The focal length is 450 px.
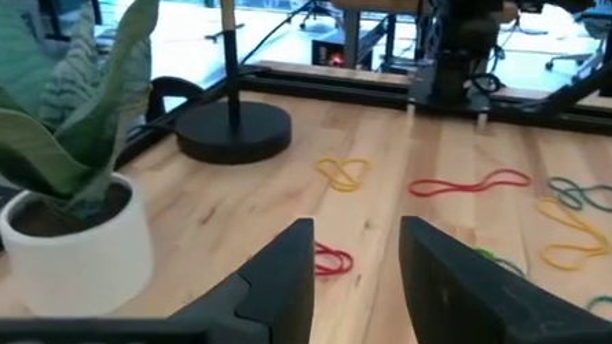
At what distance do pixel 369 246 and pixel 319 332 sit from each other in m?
0.108

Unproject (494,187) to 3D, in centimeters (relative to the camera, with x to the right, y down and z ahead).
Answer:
(21.6, 1.8, 50.3)

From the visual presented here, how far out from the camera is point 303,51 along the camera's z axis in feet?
11.108

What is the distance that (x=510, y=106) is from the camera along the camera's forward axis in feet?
2.180

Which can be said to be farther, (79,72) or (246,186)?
(246,186)

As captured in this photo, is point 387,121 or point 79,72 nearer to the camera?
point 79,72

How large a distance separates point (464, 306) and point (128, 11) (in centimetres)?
22.5

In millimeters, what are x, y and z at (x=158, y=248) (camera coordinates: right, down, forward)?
(-133, 69, 409)

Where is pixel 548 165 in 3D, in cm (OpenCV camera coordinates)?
(30.6, -0.8, 55.1)

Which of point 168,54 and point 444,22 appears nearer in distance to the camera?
point 444,22

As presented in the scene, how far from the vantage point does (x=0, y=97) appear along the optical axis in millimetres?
244

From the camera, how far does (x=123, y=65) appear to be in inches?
10.10

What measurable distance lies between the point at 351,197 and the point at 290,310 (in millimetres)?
420

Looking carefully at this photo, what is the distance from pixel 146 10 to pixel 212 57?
3.405m

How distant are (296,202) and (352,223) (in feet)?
0.222

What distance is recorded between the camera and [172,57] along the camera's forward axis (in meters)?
3.484

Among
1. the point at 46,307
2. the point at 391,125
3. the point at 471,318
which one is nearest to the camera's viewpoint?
the point at 471,318

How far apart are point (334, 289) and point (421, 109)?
428 mm

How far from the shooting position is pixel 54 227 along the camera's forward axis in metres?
0.323

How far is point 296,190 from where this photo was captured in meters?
0.498

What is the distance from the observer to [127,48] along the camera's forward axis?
0.823 ft

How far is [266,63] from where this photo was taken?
0.925 metres

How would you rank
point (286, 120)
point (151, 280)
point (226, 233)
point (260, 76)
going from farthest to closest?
point (260, 76) > point (286, 120) > point (226, 233) > point (151, 280)
